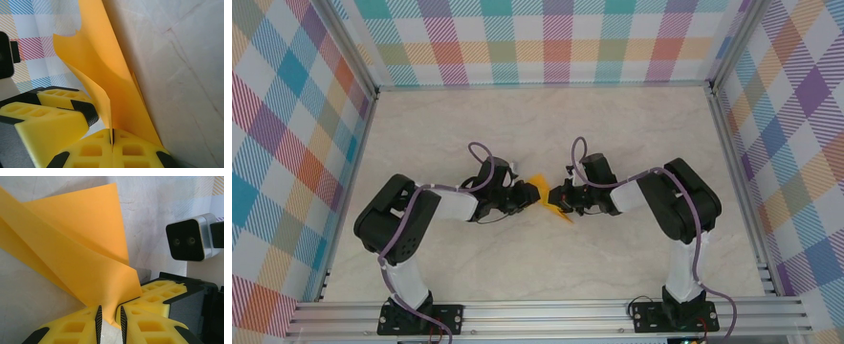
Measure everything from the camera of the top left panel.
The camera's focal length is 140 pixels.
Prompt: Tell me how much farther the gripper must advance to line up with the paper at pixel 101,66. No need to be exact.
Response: 1 in more.

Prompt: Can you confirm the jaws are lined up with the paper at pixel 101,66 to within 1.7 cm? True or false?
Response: false

